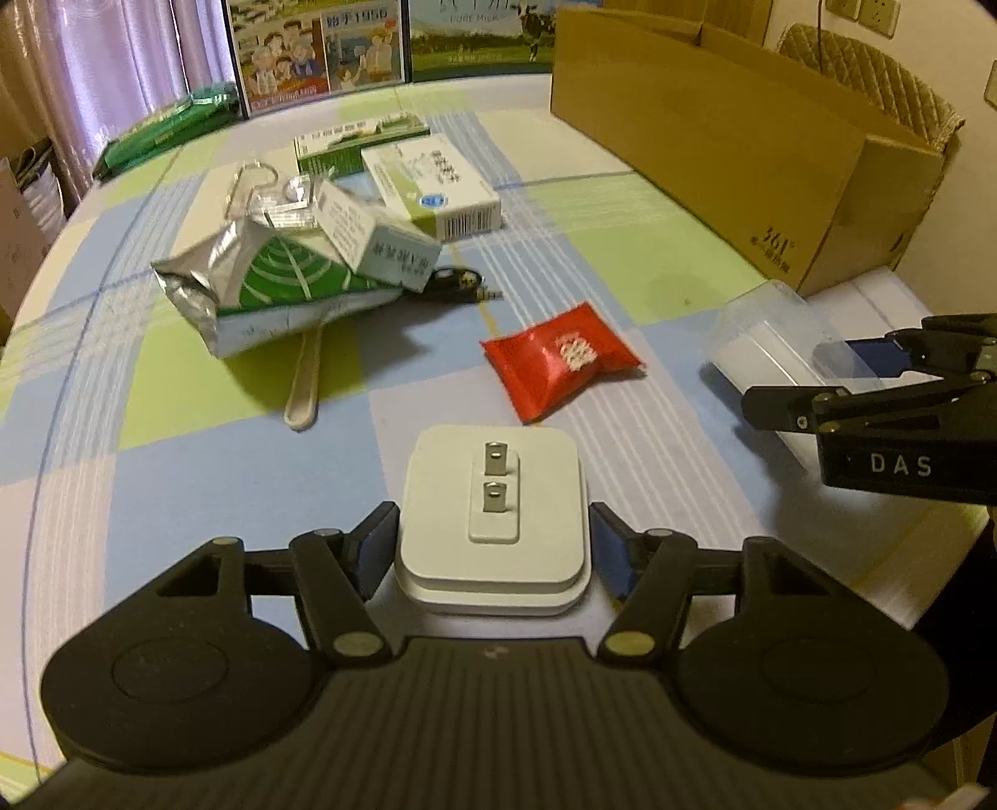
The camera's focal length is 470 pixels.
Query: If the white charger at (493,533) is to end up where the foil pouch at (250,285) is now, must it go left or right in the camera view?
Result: left
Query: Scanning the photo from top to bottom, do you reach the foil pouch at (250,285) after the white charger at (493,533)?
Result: no
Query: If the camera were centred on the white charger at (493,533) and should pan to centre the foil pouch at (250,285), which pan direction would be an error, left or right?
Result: right
